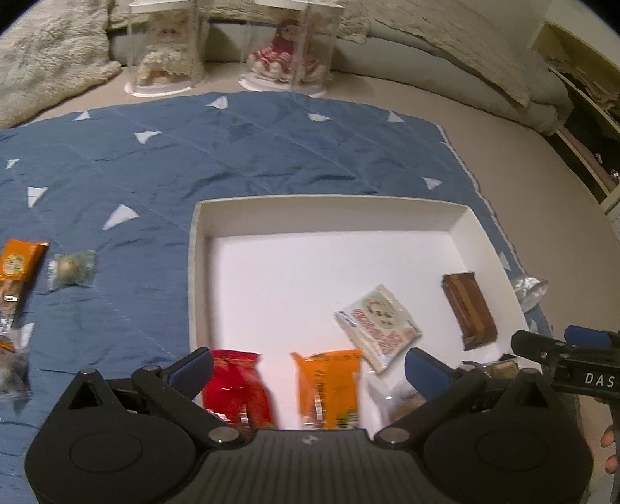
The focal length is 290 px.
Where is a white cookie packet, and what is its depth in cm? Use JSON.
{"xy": [378, 323], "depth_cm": 25.8}
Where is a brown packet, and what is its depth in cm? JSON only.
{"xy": [468, 308], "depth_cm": 29.0}
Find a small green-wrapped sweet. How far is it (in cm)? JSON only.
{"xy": [71, 268], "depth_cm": 22.2}
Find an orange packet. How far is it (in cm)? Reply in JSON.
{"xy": [329, 377], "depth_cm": 21.1}
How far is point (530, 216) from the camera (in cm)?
49.9
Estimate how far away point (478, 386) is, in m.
0.079
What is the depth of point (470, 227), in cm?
33.0
